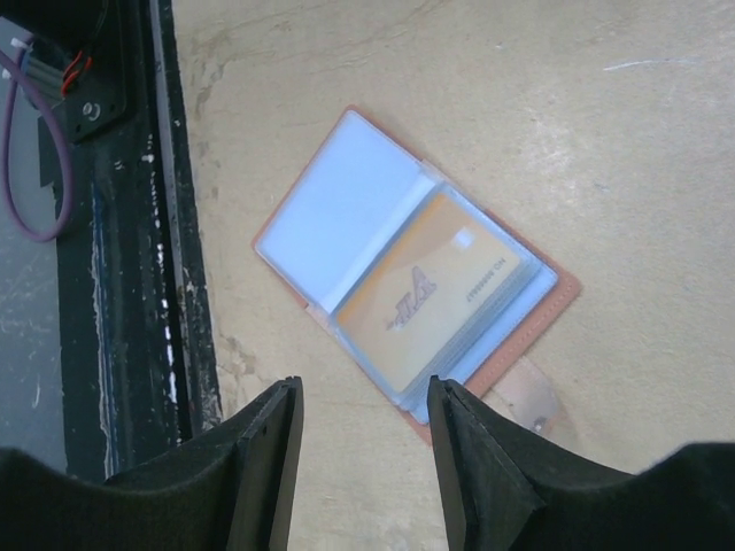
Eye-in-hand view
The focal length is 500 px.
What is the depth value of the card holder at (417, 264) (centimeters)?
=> 24.4 cm
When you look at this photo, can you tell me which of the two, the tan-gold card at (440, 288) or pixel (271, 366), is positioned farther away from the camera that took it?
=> Pixel (271, 366)
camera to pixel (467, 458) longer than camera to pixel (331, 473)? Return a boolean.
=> False
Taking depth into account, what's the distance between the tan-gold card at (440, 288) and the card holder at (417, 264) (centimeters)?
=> 1.7 cm
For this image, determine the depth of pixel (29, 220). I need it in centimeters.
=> 42.2 cm
